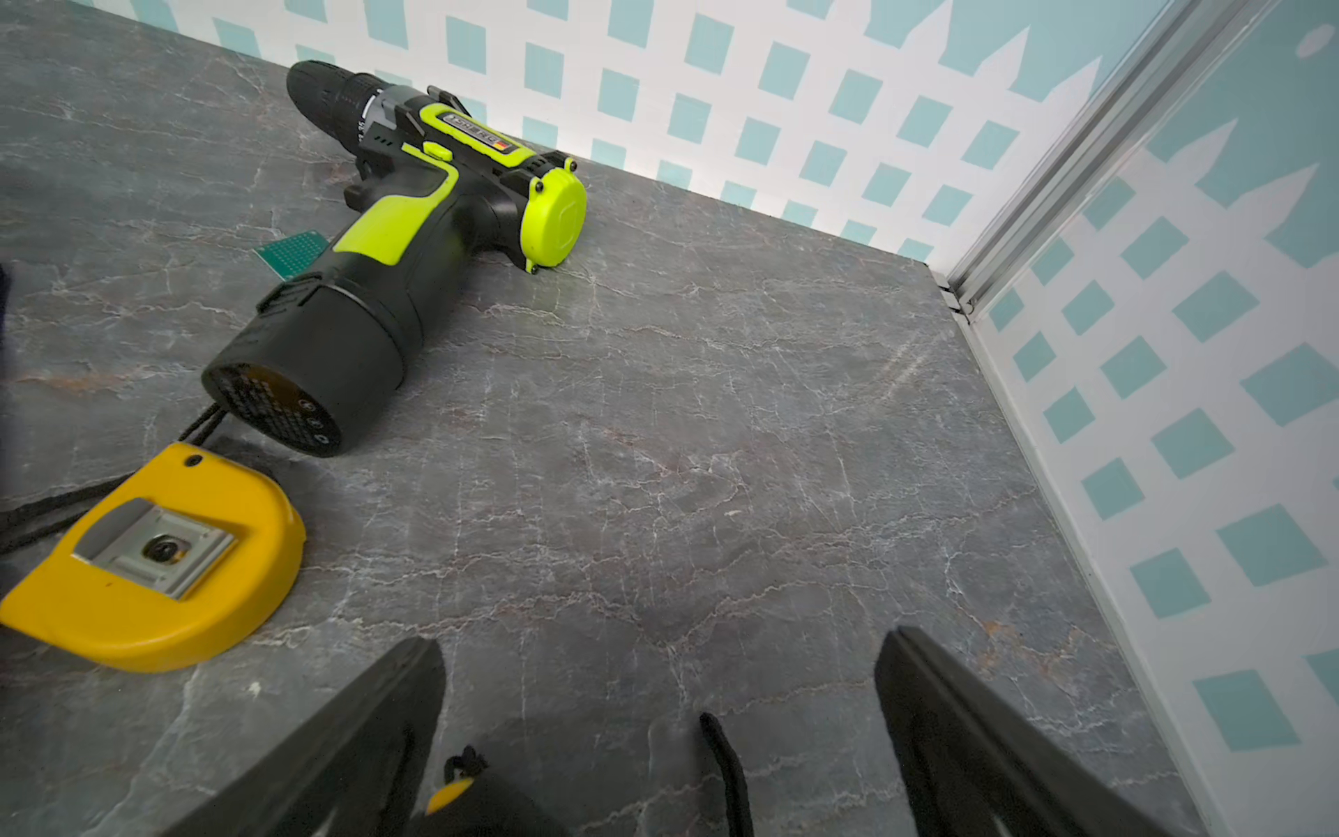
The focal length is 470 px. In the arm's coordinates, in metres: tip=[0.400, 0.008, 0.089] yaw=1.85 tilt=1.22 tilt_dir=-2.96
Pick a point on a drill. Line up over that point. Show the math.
Drill: at (457, 193)
Where the gripper would land: (601, 745)
Error right in the image ≈ -0.100 m
Error up in the image ≈ 0.204 m
Image right, in the arm's axes = (cos(yaw), sin(yaw)) = (cos(1.85), sin(1.85)) = (-0.276, 0.961)
Image up, in the arm's axes = (-sin(yaw), cos(yaw)) = (-0.961, -0.276)
Move = error right × image right + error up × image up = -0.100 × (-0.276, 0.961) + 0.204 × (-0.961, -0.276) = (-0.168, -0.152) m
New position = tip + move = (0.400, 0.008) + (-0.168, -0.152) = (0.232, -0.144) m
Length of the move = √((-0.168)² + (-0.152)²) = 0.227 m
Lined up before the move (within 0.02 m)? 0.227 ≥ 0.02, so no
